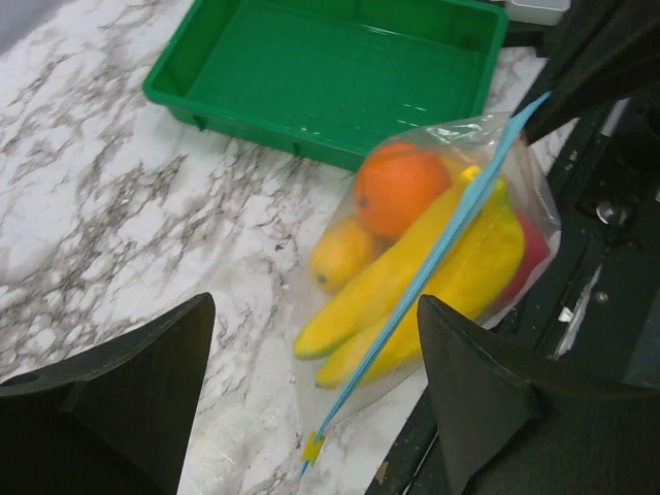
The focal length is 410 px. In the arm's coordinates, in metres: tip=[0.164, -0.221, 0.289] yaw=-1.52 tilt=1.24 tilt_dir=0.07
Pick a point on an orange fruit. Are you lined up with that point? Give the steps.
Orange fruit: at (402, 177)
Going straight down, the gripper lands at: (330, 349)
Gap right in the picture ≈ 0.050 m
Gap up in the picture ≈ 0.110 m
Picture right, in the arm's axes = (cos(yaw), sin(yaw)) = (cos(-1.52), sin(-1.52)) = (0.051, -0.999)
Picture up, in the arm's axes = (-sin(yaw), cos(yaw)) = (0.999, 0.051)
Move = gap right · picture right + gap up · picture up = 0.050 · (0.051, -0.999) + 0.110 · (0.999, 0.051) = (0.112, -0.044) m
New position = tip + move = (0.164, -0.221) + (0.112, -0.044) = (0.276, -0.265) m
Distance to move = √(0.112² + (-0.044)²) = 0.120 m
Lined up (within 0.02 m)? 0.120 ≥ 0.02, so no
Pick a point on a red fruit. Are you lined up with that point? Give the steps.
Red fruit: at (537, 250)
Going straight down, the gripper lands at: (330, 349)
Gap right in the picture ≈ 0.126 m
Gap up in the picture ≈ 0.053 m
Picture right, in the arm's axes = (cos(yaw), sin(yaw)) = (cos(-1.52), sin(-1.52)) = (0.051, -0.999)
Picture up, in the arm's axes = (-sin(yaw), cos(yaw)) = (0.999, 0.051)
Move = gap right · picture right + gap up · picture up = 0.126 · (0.051, -0.999) + 0.053 · (0.999, 0.051) = (0.059, -0.123) m
New position = tip + move = (0.164, -0.221) + (0.059, -0.123) = (0.223, -0.344) m
Distance to move = √(0.059² + (-0.123)²) = 0.136 m
Lined up (within 0.02 m)? 0.136 ≥ 0.02, so no
